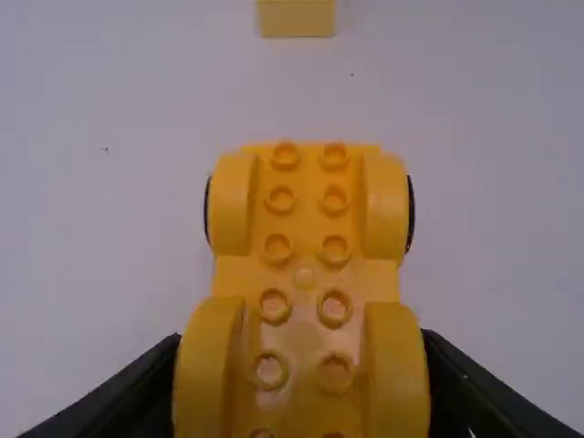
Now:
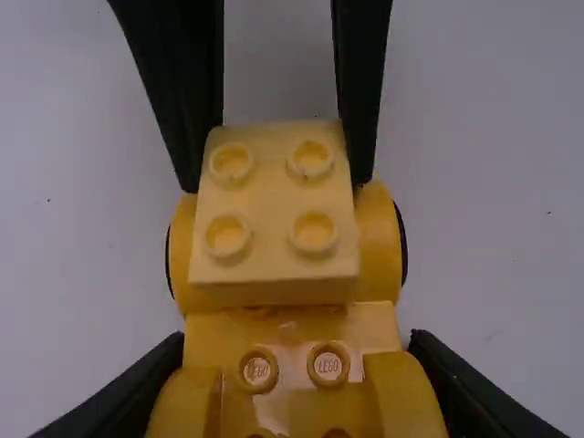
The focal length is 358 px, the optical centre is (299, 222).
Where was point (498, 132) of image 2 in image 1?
[526, 99]
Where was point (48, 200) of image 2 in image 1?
[106, 150]
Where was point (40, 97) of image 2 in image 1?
[84, 49]
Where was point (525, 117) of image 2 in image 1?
[555, 84]
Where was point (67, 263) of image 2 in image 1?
[126, 210]
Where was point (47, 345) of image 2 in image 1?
[117, 280]
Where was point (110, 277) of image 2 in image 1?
[165, 224]
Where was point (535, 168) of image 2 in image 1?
[558, 136]
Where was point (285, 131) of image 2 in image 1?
moved
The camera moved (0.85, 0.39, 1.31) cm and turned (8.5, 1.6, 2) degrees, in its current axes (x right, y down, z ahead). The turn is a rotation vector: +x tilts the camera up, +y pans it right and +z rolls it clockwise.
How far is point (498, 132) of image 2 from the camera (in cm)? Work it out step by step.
Same point in image 1: (526, 99)
Lens distortion: small
Without the rotation = (526, 99) rotated by (-8.5, -1.6, -2) degrees = (500, 150)
Parallax in y = 150 − 132 = 18 px
Pixels from centre = 150 − 222 = -72 px
Depth = (focal length × move down − pixels from centre × move ahead) / parallax = (358 × 0.39 − (-72) × 1.31) / 18 = (139.62 − (-94.32)) / 18 = 233.94 / 18 = 13.0 cm
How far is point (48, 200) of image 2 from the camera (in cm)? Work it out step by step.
Same point in image 1: (106, 150)
Lens distortion: small
Without the rotation = (106, 150) rotated by (-8.5, -1.6, -2) degrees = (95, 210)
Parallax in x = 95 − 48 = 47 px
Pixels from centre = 95 − 299 = -204 px
Depth = (focal length × move right − pixels from centre × move ahead) / parallax = (358 × 0.85 − (-204) × 1.31) / 47 = (304.3 − (-267.24)) / 47 = 571.54 / 47 = 12.2 cm
